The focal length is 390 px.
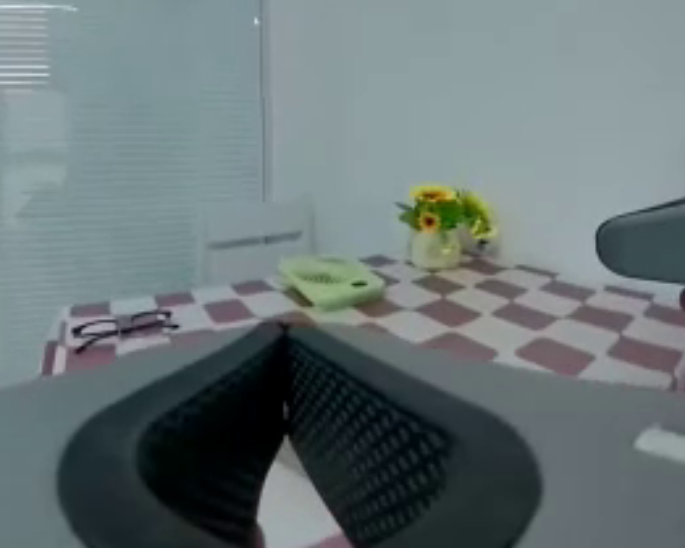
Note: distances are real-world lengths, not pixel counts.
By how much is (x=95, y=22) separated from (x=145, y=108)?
282 millimetres

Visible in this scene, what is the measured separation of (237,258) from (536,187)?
775 mm

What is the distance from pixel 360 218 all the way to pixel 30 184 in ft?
3.066

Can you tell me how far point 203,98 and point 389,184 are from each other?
58.4 centimetres

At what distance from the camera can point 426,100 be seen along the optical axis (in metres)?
0.887

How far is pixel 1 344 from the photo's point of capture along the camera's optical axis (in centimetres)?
90.5

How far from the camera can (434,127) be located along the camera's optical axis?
2.914ft

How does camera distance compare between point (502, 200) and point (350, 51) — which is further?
point (350, 51)

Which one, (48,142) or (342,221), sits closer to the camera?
(48,142)

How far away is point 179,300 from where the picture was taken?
625 mm

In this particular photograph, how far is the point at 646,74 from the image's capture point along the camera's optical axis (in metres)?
0.501

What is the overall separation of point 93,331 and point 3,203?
662 mm

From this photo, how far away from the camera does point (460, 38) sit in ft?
2.493

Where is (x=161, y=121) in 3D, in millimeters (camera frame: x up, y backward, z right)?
(397, -954, -498)

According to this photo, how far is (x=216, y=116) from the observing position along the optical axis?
103.0cm

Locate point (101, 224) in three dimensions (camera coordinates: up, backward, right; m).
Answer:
(0.102, -0.955, -0.646)

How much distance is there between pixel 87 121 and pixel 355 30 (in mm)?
828

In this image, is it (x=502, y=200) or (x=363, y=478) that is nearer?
(x=363, y=478)

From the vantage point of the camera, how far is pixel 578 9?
21.41 inches

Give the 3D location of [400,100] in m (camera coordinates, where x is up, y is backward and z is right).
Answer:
(0.438, -0.958, 0.160)

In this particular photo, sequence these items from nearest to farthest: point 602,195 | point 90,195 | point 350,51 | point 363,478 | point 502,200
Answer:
point 363,478 → point 602,195 → point 502,200 → point 90,195 → point 350,51

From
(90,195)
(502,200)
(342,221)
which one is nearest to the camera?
(502,200)

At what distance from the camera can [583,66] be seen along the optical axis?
0.576m
